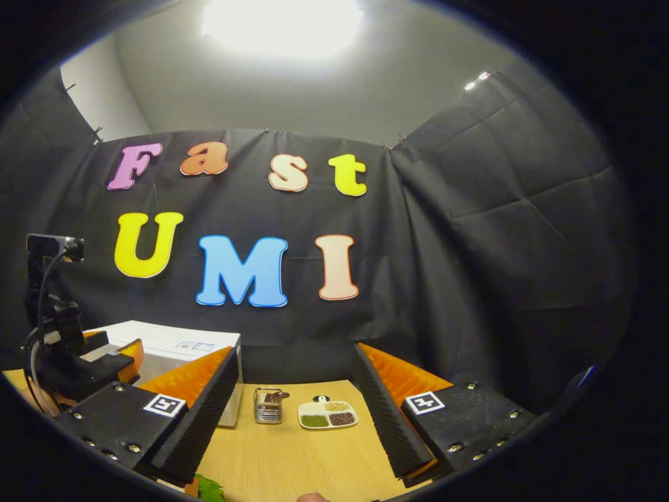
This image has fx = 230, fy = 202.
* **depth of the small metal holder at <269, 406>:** 403 millimetres
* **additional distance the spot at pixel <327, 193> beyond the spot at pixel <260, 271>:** 210 millimetres
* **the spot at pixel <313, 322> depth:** 812 millimetres
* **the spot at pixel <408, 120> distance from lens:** 2059 millimetres
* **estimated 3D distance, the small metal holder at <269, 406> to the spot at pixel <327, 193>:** 963 millimetres
